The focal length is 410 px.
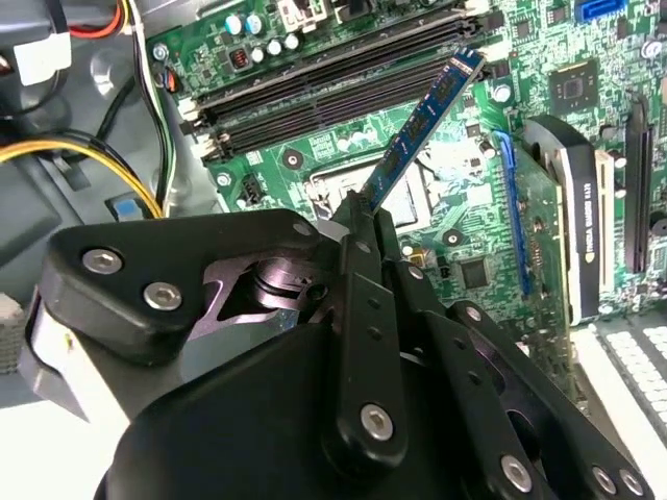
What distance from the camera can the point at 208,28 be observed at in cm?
20.1

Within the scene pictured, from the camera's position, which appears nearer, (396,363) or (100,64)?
(396,363)

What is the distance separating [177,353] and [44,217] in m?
0.234

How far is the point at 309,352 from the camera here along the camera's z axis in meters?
0.083

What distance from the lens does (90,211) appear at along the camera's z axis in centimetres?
27.6

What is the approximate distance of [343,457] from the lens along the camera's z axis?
6.1cm

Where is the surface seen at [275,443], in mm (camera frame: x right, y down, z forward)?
(-9, 30, 62)

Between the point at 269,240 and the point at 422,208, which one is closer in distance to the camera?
the point at 269,240

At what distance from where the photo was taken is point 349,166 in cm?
22.8

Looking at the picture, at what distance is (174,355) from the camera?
76 mm

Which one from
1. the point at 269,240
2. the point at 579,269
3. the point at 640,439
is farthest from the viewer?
the point at 640,439

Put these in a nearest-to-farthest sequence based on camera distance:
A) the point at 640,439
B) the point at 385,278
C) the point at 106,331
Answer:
the point at 106,331
the point at 385,278
the point at 640,439

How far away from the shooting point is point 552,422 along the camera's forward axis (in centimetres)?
9.3

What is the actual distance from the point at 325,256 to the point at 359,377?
0.054 m

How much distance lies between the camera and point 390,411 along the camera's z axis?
0.223ft

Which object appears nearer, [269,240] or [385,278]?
[269,240]

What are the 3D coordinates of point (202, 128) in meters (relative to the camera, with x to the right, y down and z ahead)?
(-0.067, -0.061, 0.212)

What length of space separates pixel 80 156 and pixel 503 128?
248 millimetres

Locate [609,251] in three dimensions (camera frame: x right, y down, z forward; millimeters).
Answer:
(157, 3, 231)

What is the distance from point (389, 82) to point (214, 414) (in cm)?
18.4

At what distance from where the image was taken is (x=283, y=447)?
6.2 cm

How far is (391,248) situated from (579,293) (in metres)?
0.097

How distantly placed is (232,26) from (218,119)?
4.6cm
